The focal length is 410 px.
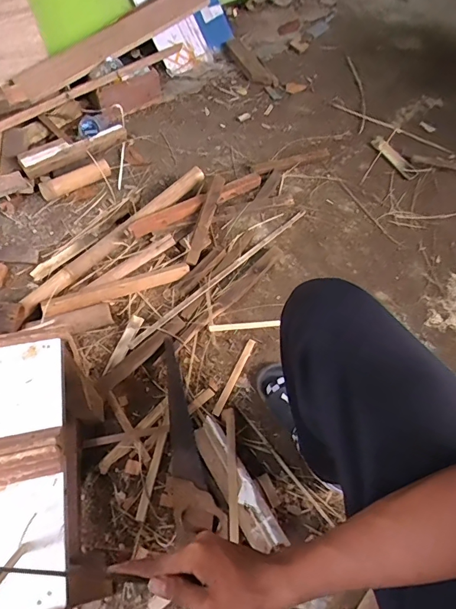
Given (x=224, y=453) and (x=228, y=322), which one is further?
(x=228, y=322)

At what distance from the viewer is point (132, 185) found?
3.714 feet

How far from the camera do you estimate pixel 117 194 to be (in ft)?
3.680

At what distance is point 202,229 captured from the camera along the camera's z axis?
3.398 ft

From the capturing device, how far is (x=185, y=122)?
4.112ft

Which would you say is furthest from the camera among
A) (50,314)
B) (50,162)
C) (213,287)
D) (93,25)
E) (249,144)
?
(93,25)

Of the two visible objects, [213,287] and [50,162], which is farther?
[50,162]

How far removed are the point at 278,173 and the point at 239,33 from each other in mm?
587

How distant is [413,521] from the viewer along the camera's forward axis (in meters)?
0.379

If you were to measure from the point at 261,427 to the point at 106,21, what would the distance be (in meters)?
1.326

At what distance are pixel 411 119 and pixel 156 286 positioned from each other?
115.0 centimetres

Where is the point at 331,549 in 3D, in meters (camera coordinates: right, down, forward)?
(0.098, 0.233, 0.395)

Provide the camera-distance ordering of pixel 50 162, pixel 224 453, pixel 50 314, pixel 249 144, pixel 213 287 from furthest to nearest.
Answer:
pixel 249 144 → pixel 50 162 → pixel 213 287 → pixel 50 314 → pixel 224 453

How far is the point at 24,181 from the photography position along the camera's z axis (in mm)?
1059

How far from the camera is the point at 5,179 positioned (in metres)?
1.047

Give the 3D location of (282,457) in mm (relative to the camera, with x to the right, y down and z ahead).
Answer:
(111, 314, 850)

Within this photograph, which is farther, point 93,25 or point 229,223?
point 93,25

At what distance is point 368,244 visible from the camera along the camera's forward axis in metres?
1.136

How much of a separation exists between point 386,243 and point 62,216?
2.856ft

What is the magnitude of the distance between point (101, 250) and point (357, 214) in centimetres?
70.3

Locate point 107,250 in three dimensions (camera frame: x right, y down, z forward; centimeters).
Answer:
(-29.0, -12.8, 99.4)

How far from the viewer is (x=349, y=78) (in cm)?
138.3

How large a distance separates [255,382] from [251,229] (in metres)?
0.411
